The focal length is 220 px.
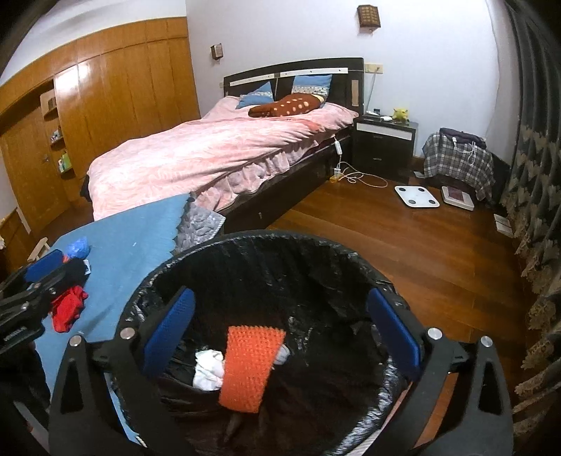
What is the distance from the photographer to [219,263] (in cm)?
32.7

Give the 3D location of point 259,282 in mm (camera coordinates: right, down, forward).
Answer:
(-35, 83, 336)

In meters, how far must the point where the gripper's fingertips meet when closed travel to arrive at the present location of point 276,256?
0.202

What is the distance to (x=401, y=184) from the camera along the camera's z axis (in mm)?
1463

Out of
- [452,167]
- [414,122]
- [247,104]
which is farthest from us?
[247,104]

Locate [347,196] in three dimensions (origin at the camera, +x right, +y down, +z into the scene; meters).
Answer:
(0.446, -0.229, 1.400)

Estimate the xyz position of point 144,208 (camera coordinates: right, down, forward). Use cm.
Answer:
(-37.3, -6.0, 50.1)

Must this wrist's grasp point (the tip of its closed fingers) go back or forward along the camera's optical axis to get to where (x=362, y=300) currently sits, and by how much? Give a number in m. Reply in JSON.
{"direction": "forward", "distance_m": 0.114}

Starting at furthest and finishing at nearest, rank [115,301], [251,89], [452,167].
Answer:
[251,89], [452,167], [115,301]

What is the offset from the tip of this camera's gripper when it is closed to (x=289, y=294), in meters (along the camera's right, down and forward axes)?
(0.012, 0.068, 0.208)

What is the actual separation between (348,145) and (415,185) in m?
0.635

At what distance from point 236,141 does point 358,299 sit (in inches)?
35.61

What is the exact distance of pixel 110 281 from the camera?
0.966 feet

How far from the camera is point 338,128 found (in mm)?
1472

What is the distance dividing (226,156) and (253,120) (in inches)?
26.74

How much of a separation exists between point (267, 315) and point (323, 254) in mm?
143

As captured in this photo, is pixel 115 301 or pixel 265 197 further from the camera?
pixel 265 197

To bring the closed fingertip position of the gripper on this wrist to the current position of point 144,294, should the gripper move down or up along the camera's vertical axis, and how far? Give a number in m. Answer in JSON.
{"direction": "down", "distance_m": 0.052}

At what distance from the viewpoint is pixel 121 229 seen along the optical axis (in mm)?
435

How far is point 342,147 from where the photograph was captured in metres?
1.527

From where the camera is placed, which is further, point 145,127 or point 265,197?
point 145,127

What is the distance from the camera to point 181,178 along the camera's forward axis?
29.75 inches

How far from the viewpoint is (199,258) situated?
1.036 ft

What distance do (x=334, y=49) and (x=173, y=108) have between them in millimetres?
2591

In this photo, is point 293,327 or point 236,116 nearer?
point 293,327

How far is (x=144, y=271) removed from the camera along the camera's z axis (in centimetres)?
31.3
